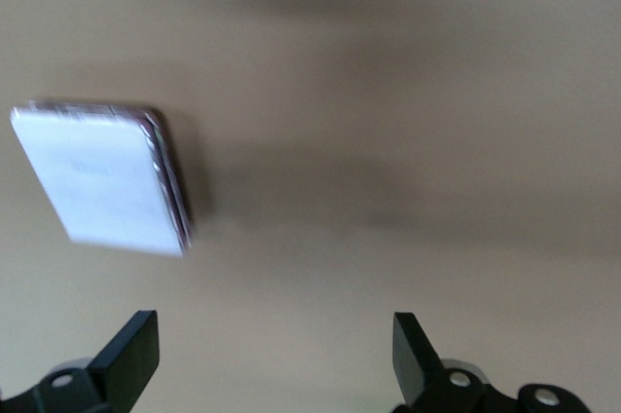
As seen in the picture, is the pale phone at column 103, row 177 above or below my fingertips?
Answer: above
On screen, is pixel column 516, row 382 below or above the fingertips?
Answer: below
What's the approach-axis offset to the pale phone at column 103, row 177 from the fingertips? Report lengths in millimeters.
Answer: 45 mm
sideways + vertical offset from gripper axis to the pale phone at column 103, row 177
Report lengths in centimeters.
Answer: 9.2 cm to the left and 5.5 cm up
